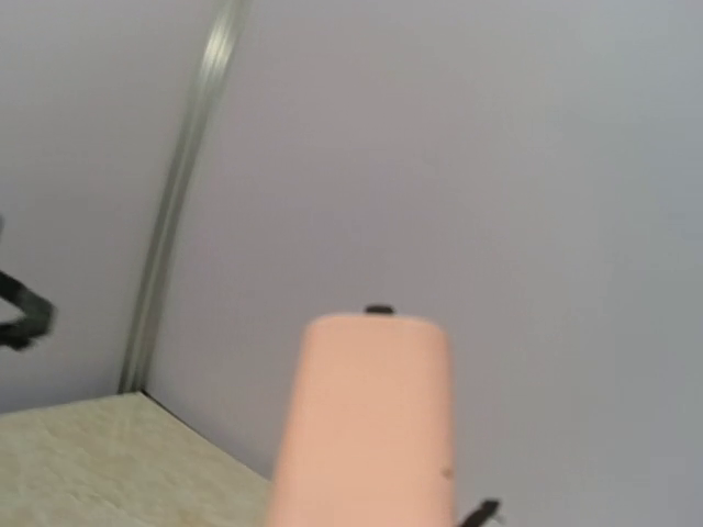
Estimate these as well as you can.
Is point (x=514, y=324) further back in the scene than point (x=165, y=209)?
no
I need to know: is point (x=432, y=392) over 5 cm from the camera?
yes
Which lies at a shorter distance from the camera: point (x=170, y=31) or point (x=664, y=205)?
point (x=664, y=205)
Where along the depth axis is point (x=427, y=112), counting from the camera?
68.0 cm
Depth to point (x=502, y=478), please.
61.2 cm
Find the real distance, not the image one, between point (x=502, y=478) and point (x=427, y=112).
44.8 cm
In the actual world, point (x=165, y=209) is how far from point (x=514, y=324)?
56.5 cm
